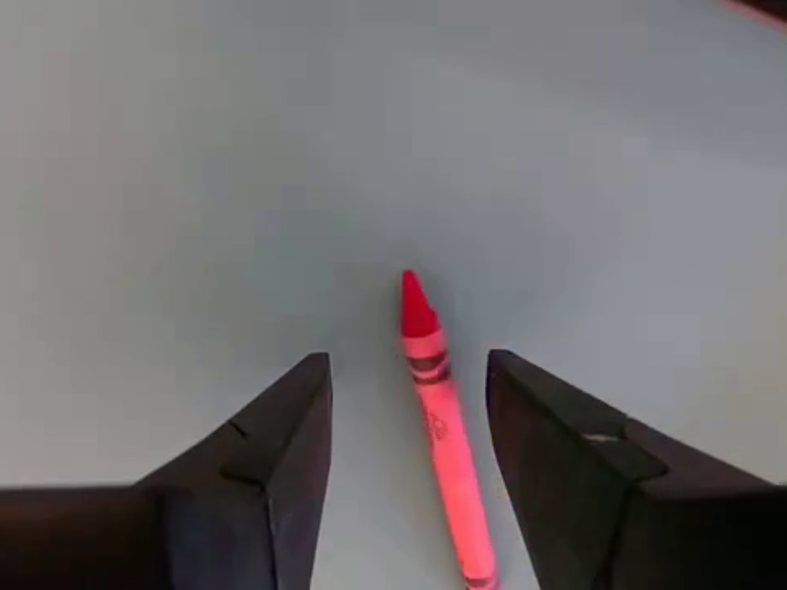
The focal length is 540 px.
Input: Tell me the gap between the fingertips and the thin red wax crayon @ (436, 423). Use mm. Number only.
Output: 14
